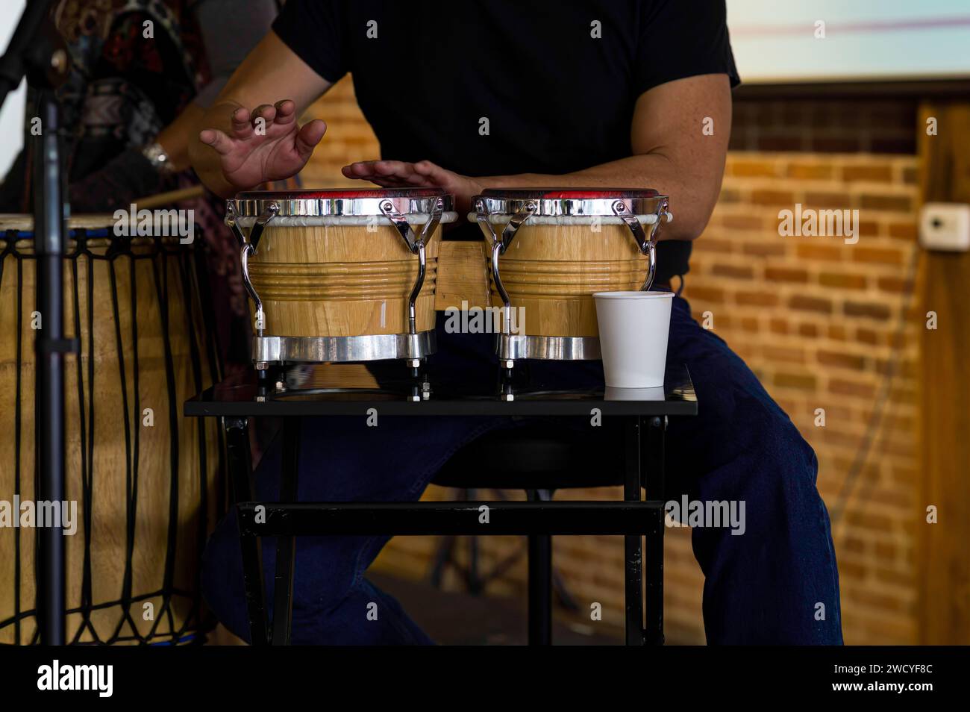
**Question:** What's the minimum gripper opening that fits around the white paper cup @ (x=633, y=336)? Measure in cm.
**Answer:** 6

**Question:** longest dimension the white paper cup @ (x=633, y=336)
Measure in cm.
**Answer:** 9

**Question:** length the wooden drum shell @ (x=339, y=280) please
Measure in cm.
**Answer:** 18

